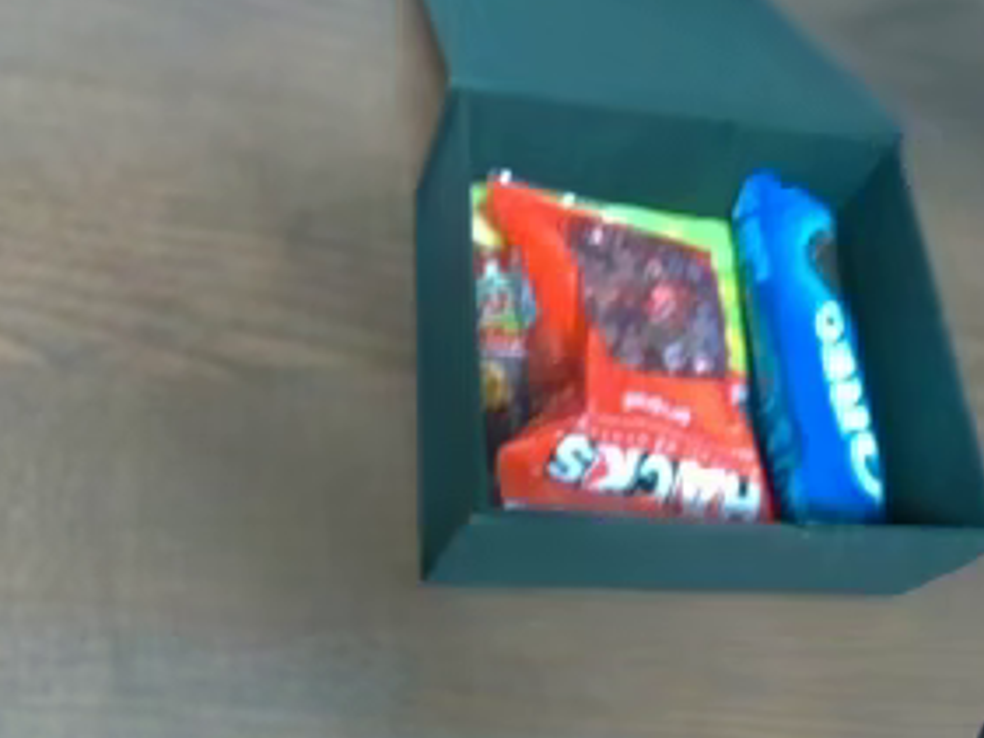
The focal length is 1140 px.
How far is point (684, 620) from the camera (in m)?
0.45
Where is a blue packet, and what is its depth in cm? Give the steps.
Location: (817, 424)
Opposite edges: (754, 361), (857, 341)
Apparent span = √((857 - 754)² + (361 - 341)²) = 105 px
Real span ≈ 4.3 cm
Depth = focal length × real span / apparent span = 1140 × 4.3 / 105 = 46.7 cm
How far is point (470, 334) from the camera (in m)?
0.40
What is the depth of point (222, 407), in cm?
45.2
